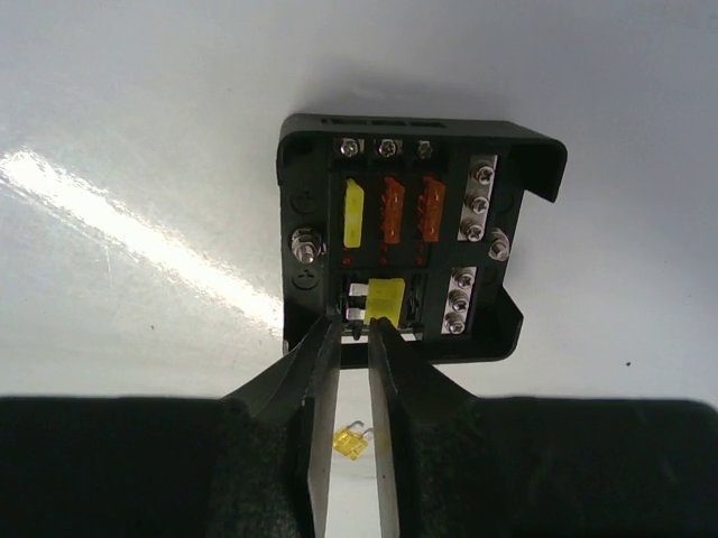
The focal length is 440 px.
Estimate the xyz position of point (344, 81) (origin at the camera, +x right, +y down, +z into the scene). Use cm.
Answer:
(-0.6, -6.4, 14.7)

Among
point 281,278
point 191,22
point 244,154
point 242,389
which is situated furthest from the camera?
point 281,278

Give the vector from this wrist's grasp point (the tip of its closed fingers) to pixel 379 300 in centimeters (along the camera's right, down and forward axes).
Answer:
(1.2, -0.8, 0.9)

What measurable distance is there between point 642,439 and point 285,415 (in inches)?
1.88

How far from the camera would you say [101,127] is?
0.144 m

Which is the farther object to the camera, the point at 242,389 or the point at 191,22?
the point at 191,22

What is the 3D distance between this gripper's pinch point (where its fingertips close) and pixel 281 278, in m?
0.043

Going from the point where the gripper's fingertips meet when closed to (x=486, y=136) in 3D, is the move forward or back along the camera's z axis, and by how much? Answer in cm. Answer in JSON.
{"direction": "back", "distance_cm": 2.0}

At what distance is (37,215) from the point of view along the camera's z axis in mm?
155

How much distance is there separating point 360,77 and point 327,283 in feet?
0.230

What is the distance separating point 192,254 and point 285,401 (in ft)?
0.364

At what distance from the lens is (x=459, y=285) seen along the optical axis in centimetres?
15.8

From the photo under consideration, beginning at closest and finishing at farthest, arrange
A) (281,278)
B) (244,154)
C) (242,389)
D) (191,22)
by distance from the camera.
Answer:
(242,389)
(191,22)
(244,154)
(281,278)

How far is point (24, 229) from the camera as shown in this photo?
0.156m

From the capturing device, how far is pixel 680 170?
0.179 m

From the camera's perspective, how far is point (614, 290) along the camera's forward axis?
0.671 ft

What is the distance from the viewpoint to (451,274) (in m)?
0.158

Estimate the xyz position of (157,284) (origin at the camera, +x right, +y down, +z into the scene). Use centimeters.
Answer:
(-8.1, 0.5, 17.3)

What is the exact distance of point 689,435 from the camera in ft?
0.106

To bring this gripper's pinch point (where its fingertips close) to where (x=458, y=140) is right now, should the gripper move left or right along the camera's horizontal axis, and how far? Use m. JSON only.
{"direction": "right", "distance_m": 0.034}

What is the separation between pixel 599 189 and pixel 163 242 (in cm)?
17.4

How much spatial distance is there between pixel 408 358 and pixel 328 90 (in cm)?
9.5

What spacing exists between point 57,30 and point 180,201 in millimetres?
60

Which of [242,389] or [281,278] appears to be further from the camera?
[281,278]

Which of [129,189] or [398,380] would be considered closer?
[398,380]

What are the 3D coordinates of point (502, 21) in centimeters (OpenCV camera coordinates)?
(4.6, -8.3, 14.4)

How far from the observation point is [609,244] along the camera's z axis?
19.2 cm
